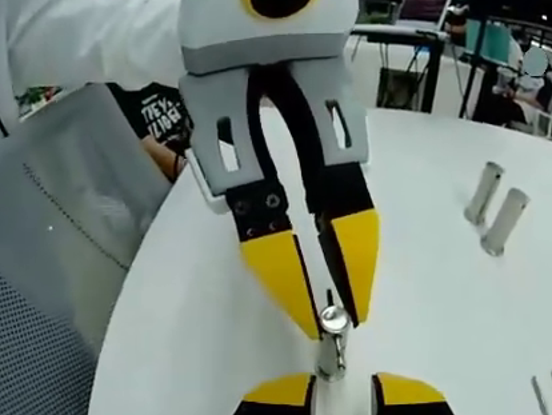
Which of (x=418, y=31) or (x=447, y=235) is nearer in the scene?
(x=447, y=235)

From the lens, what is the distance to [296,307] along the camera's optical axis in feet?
0.339

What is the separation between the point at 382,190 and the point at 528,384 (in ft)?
0.775

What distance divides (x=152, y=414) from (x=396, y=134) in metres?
0.459

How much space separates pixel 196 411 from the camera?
0.133 meters

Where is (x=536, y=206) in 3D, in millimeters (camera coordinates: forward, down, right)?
(254, -18, 333)

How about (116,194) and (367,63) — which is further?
(367,63)

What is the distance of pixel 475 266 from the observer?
195mm

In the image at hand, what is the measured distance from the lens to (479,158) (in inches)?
13.82

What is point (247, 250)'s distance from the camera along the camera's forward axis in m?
0.106

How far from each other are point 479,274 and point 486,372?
9.1 cm

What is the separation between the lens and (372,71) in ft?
5.644

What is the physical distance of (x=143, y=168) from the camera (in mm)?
309

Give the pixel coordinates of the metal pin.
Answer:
(331, 347)

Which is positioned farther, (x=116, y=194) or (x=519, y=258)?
(x=116, y=194)

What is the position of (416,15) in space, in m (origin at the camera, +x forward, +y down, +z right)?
(0.549, -0.524, 0.324)

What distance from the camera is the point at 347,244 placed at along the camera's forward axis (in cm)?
11.0

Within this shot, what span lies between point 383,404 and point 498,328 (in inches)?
5.85
